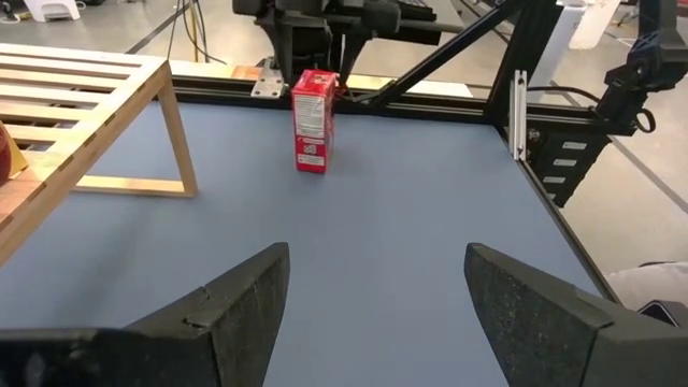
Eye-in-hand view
Planning a pinch grasp on the red box: how wide is it? A rough figure will do. Answer: approx. 5 cm
Along whichever side is longest, how long is the red box? A rough figure will do. Answer: approx. 13 cm
